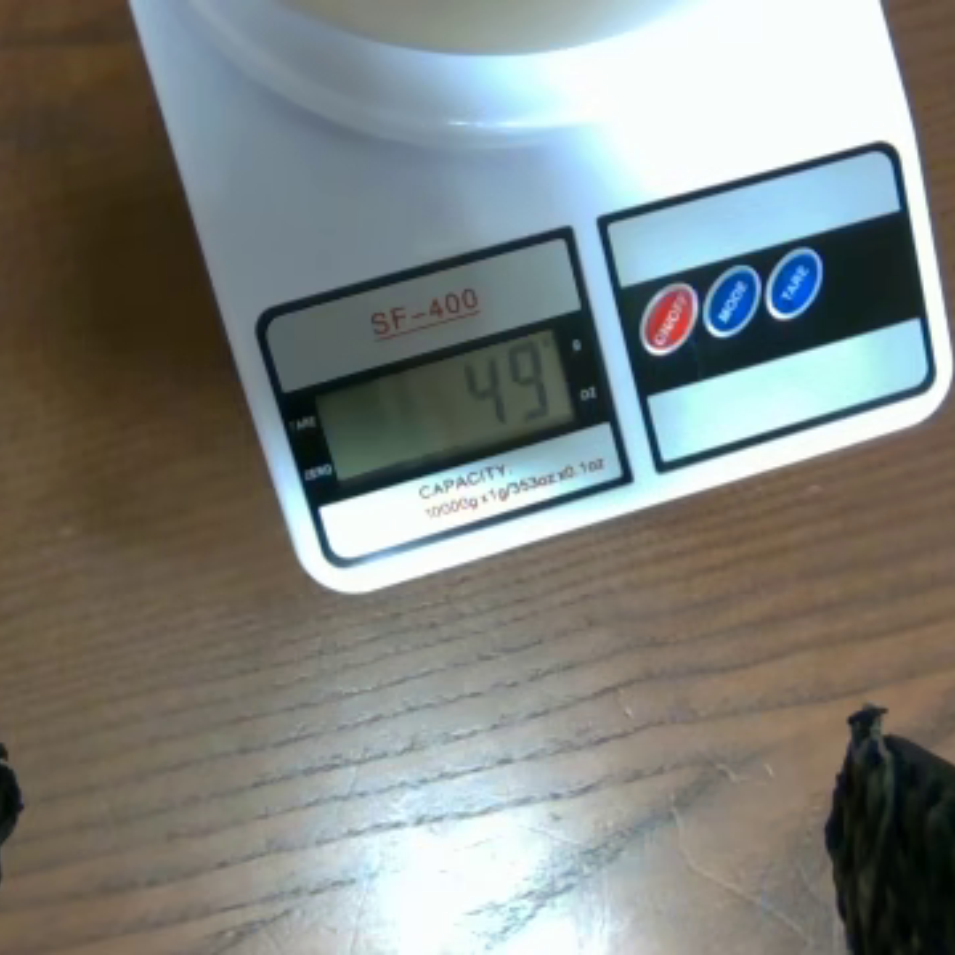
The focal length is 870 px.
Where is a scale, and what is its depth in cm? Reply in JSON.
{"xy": [571, 253], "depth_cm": 17.6}
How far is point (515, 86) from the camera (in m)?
0.17
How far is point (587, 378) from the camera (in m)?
0.18
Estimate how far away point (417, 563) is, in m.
0.18
